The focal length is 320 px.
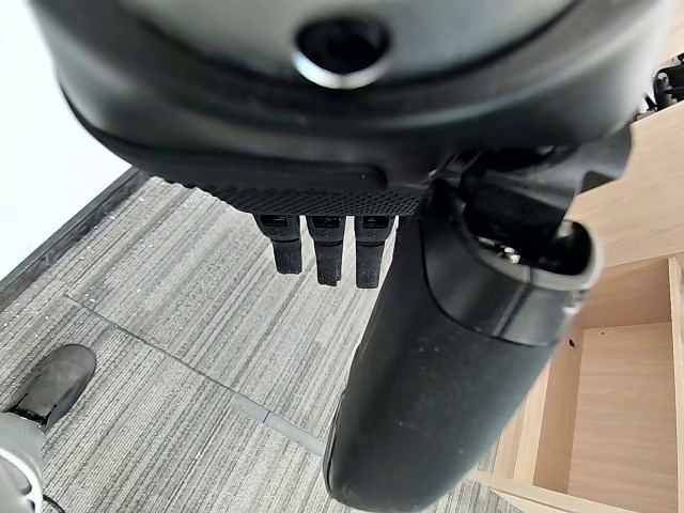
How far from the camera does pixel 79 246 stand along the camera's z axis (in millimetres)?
505

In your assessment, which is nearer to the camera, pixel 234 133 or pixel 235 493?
pixel 234 133

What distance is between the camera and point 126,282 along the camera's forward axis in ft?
1.725

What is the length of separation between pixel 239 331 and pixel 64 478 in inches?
11.93

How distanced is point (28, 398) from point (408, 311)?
0.604 meters

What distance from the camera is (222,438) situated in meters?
0.552

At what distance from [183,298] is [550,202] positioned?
0.615 meters

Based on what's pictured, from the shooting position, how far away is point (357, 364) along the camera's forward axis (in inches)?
2.90

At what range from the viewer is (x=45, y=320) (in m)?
0.468

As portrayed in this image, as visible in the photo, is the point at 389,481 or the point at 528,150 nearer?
the point at 528,150

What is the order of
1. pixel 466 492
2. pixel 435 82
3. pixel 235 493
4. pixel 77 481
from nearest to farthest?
pixel 435 82, pixel 77 481, pixel 235 493, pixel 466 492

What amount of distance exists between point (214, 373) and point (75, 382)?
0.187 metres

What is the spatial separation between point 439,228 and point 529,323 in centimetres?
2.1

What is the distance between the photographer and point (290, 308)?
672mm

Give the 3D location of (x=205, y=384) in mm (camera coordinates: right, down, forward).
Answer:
(-263, 197, 556)

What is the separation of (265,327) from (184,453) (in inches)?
9.29

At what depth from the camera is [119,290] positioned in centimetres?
51.9

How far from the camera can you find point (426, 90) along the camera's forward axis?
0.045m

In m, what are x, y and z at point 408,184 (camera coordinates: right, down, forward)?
(0.010, -0.016, 0.062)

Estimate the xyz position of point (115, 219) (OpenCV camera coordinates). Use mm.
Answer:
(-404, -83, 537)

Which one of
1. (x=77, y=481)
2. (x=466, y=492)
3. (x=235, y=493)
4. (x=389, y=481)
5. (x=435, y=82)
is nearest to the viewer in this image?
(x=435, y=82)

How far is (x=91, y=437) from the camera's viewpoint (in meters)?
0.465
